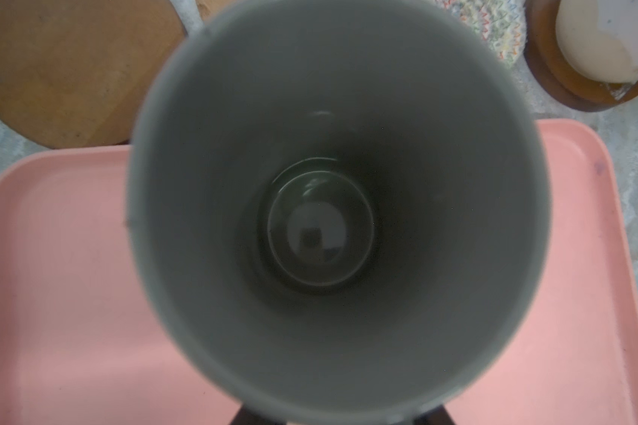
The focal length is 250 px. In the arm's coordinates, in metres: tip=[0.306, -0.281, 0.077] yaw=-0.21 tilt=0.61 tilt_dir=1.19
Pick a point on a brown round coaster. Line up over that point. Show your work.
Brown round coaster: at (77, 46)
Going straight down, the gripper lands at: (322, 321)
Gap right in the picture ~ -0.141 m
Gap up in the picture ~ 0.148 m
Picture right, in the arm's axes = (cos(yaw), sin(yaw)) = (cos(-0.21), sin(-0.21)) = (0.978, -0.208)
Picture up, in the arm's axes = (-sin(yaw), cos(yaw)) = (0.208, 0.978)
Move = gap right * picture right + gap up * picture up = -0.141 * (0.978, -0.208) + 0.148 * (0.208, 0.978) = (-0.107, 0.174) m
Goal = tip + move = (0.306, -0.281) + (-0.107, 0.174) = (0.199, -0.107) m
Length of the move = sqrt((-0.107)**2 + 0.174**2) = 0.204 m
Lined up to begin with (within 0.02 m)? 0.204 >= 0.02, so no
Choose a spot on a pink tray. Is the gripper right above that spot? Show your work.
Pink tray: at (87, 373)
Going straight down, the gripper lands at: (322, 321)
Gap right in the picture ~ -0.128 m
Gap up in the picture ~ -0.022 m
Picture right, in the arm's axes = (cos(yaw), sin(yaw)) = (cos(-0.21), sin(-0.21)) = (0.978, -0.208)
Picture up, in the arm's axes = (-sin(yaw), cos(yaw)) = (0.208, 0.978)
Move = gap right * picture right + gap up * picture up = -0.128 * (0.978, -0.208) + (-0.022) * (0.208, 0.978) = (-0.130, 0.005) m
Goal = tip + move = (0.306, -0.281) + (-0.130, 0.005) = (0.176, -0.276) m
Length of the move = sqrt((-0.130)**2 + 0.005**2) = 0.130 m
Lined up (within 0.02 m)? 0.130 >= 0.02, so no
